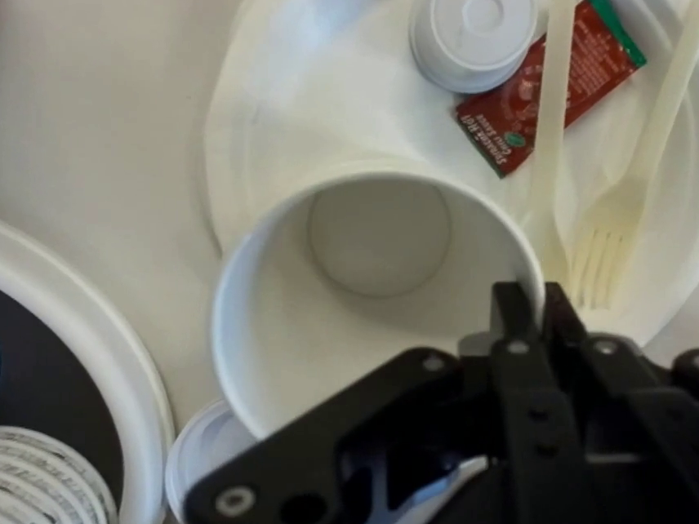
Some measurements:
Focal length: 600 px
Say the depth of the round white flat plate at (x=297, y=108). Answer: Looks like 25.2 centimetres.
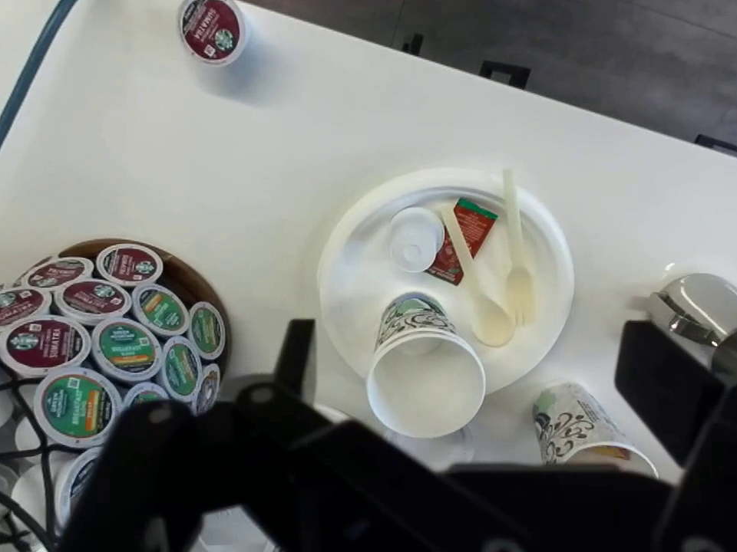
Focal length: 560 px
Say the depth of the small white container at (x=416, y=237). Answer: Looks like 47.8 centimetres.
